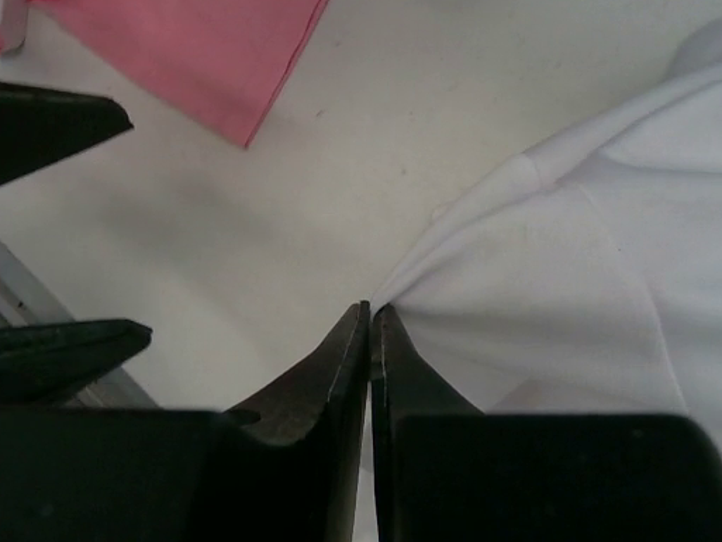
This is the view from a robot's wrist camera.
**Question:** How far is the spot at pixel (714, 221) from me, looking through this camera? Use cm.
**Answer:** 18.1 centimeters from the camera.

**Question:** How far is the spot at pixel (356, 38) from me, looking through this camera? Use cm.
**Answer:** 33.0 centimeters from the camera.

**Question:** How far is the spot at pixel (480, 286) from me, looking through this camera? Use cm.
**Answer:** 20.9 centimeters from the camera.

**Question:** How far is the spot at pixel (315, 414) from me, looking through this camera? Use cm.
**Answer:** 8.0 centimeters from the camera.

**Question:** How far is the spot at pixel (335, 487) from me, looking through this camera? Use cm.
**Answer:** 7.9 centimeters from the camera.

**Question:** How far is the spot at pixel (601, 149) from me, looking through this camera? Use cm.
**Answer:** 19.6 centimeters from the camera.

